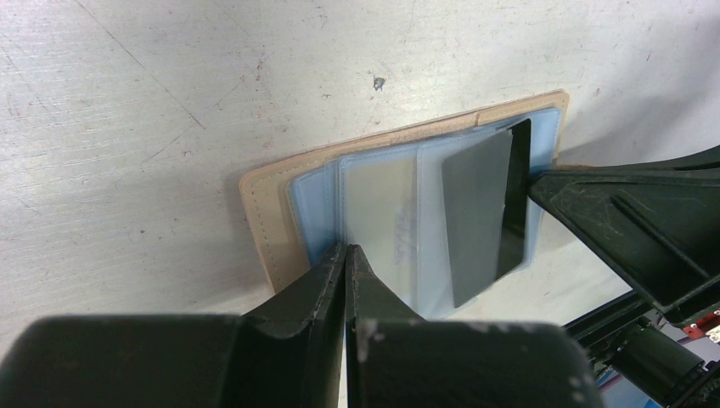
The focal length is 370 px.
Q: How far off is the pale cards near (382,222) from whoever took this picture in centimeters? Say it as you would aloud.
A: Sixteen centimetres
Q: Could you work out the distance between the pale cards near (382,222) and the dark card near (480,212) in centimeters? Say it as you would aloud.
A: Six centimetres
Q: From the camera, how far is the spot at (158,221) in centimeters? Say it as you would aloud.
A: Twelve centimetres
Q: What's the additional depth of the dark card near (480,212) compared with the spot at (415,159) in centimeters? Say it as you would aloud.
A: Three centimetres
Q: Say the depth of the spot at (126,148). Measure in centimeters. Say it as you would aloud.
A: Ten centimetres
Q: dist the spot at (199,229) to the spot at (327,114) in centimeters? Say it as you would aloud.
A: Six centimetres
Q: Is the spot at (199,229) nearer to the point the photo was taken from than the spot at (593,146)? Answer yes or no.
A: Yes
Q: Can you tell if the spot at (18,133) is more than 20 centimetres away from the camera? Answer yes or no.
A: No
